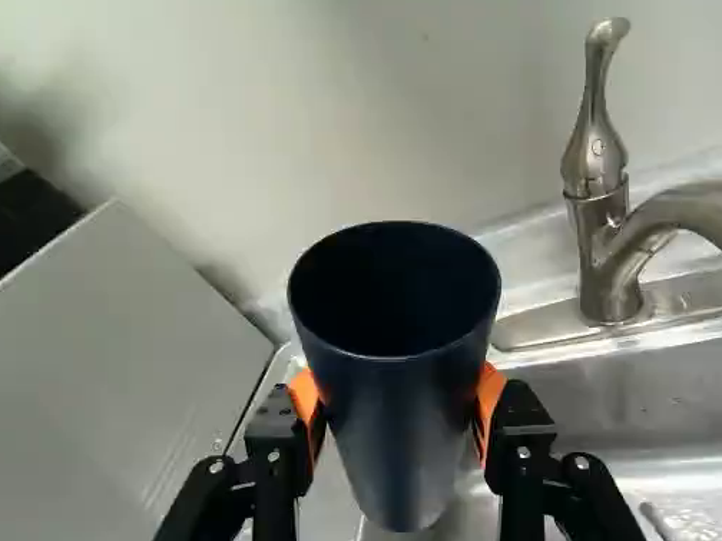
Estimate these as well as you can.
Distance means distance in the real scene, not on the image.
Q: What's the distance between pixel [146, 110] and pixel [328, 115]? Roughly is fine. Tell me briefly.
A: It comes to 0.22 metres.
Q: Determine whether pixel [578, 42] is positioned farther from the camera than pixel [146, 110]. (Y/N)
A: N
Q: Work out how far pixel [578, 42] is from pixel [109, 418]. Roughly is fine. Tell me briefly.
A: It comes to 0.57 metres.
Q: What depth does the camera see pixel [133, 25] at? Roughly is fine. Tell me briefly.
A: Somewhere near 0.39 metres.
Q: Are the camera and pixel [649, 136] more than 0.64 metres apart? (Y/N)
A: N
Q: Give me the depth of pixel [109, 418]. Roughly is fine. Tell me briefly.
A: About 0.36 metres from the camera.
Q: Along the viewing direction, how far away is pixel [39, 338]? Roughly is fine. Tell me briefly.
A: Approximately 0.33 metres.
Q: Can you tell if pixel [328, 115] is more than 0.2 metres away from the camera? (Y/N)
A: Y
